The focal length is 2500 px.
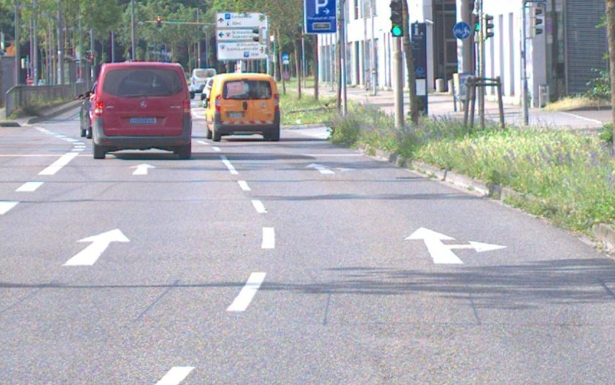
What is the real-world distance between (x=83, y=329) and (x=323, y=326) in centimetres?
137

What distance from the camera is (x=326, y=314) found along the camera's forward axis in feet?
49.7

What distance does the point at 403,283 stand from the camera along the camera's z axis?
17289mm

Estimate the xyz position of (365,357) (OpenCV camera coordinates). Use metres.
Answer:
(0.30, 0.85, 13.08)

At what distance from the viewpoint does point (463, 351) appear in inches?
520

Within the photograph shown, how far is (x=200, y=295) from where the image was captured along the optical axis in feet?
53.9

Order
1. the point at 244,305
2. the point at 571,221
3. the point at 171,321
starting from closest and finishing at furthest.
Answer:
1. the point at 171,321
2. the point at 244,305
3. the point at 571,221

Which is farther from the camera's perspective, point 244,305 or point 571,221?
point 571,221

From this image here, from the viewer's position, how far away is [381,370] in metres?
12.4

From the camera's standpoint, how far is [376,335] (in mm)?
13952

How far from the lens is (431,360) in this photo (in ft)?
42.0

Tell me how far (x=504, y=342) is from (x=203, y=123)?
1323 inches

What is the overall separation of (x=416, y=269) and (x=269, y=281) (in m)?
1.41

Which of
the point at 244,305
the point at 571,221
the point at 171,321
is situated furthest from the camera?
the point at 571,221

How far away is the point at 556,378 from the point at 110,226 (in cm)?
1177

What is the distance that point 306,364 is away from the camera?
12.5m

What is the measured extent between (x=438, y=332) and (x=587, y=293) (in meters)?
2.47

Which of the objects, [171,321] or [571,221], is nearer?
[171,321]

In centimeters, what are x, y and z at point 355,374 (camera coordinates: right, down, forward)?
(24, 88, 1220)

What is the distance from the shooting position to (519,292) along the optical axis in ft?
54.2

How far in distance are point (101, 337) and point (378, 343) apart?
5.08 feet

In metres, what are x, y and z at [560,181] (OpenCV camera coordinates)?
(2.86, -0.12, 28.15)
